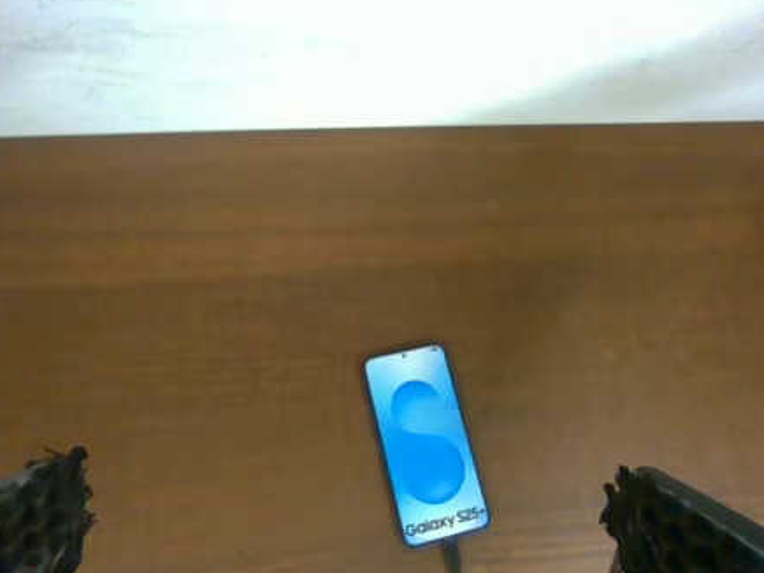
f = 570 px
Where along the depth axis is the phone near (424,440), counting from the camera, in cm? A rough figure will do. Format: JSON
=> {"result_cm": 48}
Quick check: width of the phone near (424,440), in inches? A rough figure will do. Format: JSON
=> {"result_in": 3}
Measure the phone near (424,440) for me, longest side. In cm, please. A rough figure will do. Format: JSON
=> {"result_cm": 16}
